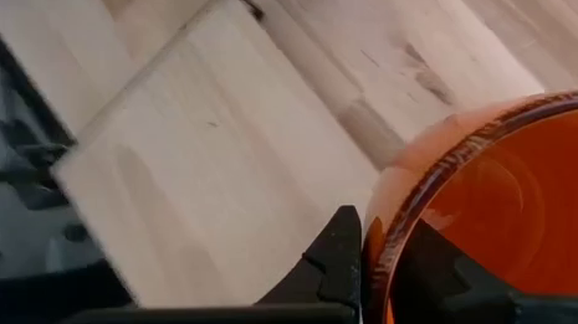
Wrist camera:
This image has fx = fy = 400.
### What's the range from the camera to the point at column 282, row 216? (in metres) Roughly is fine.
0.27 m

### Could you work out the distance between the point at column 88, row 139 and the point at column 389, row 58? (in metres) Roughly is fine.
0.23 m

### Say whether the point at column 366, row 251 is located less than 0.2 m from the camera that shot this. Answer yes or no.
Yes

